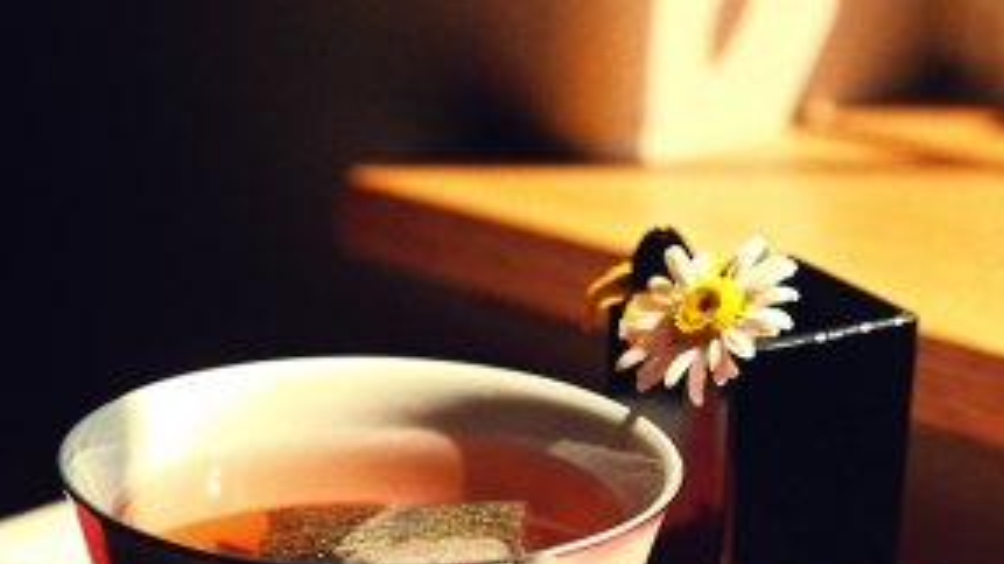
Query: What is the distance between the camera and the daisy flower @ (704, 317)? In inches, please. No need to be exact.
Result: 22 in
